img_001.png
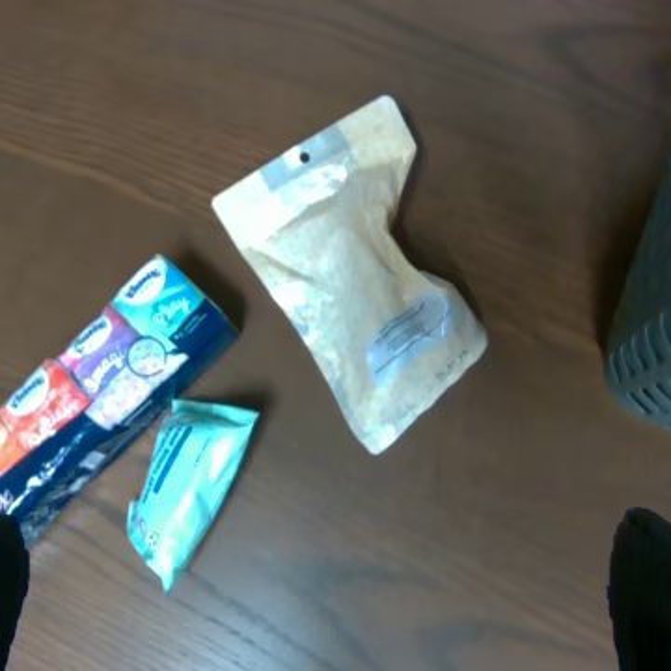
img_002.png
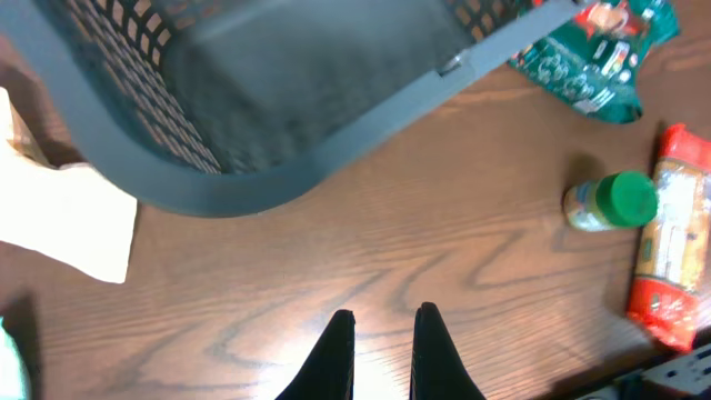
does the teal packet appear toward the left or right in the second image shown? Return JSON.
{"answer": "right"}
